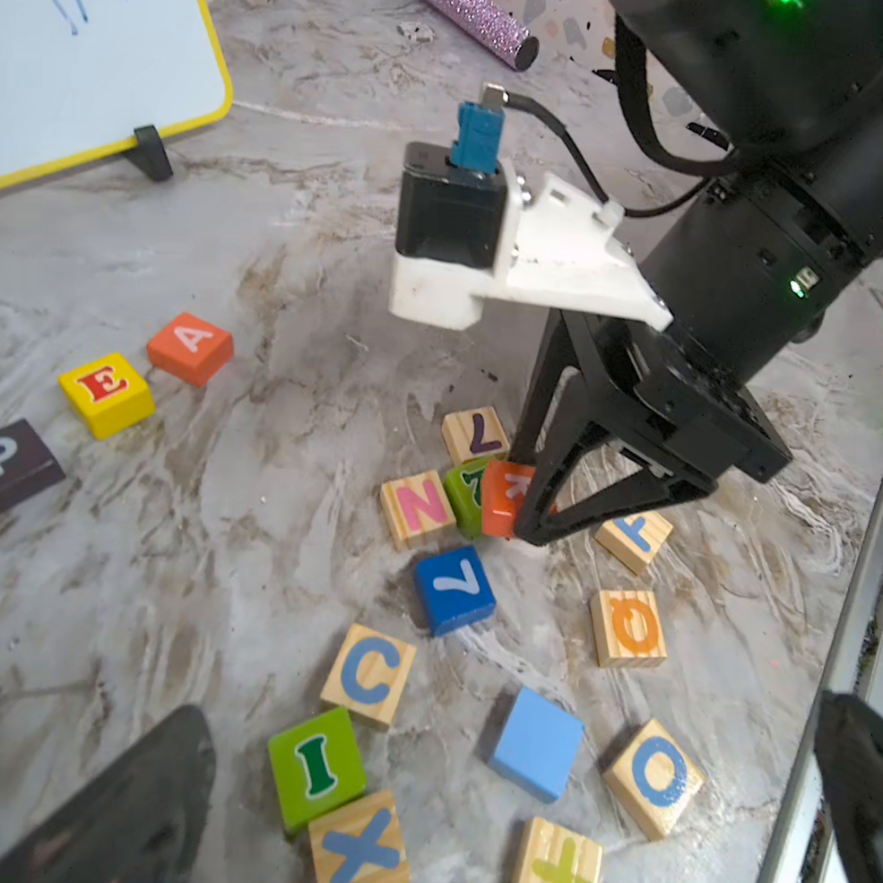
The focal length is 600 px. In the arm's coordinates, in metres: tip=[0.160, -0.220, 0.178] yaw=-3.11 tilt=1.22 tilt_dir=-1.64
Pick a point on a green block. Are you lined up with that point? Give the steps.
Green block: pixel (312, 754)
Going straight down, the gripper lands at: (402, 862)
Offset right in the picture ≈ -0.036 m
Offset up in the picture ≈ 0.028 m
Picture right, in the arm's axes = (cos(yaw), sin(yaw)) = (cos(-3.11), sin(-3.11)) = (-1.000, -0.032)
Picture up, in the arm's axes = (-sin(yaw), cos(yaw)) = (0.032, -1.000)
Move = offset right · picture right + offset up · picture up = -0.036 · (-1.000, -0.032) + 0.028 · (0.032, -1.000) = (0.037, -0.027) m
New position = tip + move = (0.160, -0.220) + (0.037, -0.027) = (0.197, -0.247) m
Distance to move = √(0.037² + (-0.027)²) = 0.046 m
Lined up (within 0.02 m)? 0.046 ≥ 0.02, so no
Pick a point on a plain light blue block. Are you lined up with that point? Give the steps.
Plain light blue block: pixel (540, 742)
Going straight down, the gripper lands at: (402, 862)
Offset right in the picture ≈ 0.050 m
Offset up in the picture ≈ 0.037 m
Picture right, in the arm's axes = (cos(yaw), sin(yaw)) = (cos(-3.11), sin(-3.11)) = (-1.000, -0.032)
Picture up, in the arm's axes = (-sin(yaw), cos(yaw)) = (0.032, -1.000)
Move = offset right · picture right + offset up · picture up = 0.050 · (-1.000, -0.032) + 0.037 · (0.032, -1.000) = (-0.049, -0.039) m
New position = tip + move = (0.160, -0.220) + (-0.049, -0.039) = (0.111, -0.259) m
Distance to move = √((-0.049)² + (-0.039)²) = 0.063 m
Lined up (within 0.02 m)? 0.063 ≥ 0.02, so no
